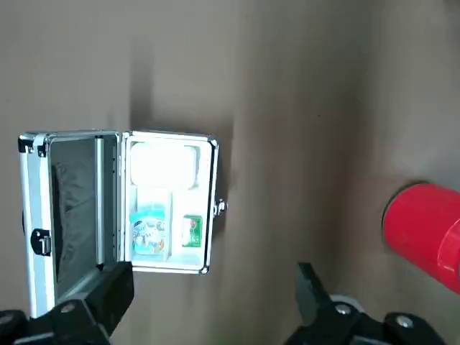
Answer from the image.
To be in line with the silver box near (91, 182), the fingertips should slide 21.9cm left.
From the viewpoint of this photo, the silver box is 44.2cm away.
